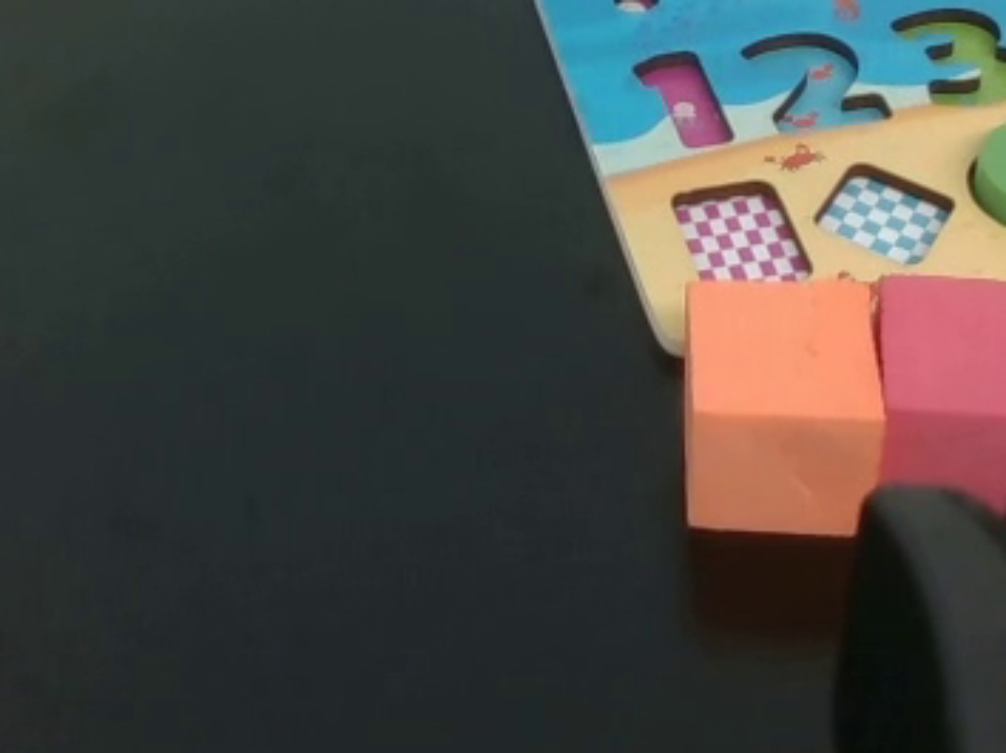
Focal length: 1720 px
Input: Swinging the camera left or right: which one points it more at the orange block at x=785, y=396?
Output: right
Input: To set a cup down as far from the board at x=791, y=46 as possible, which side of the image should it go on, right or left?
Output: left
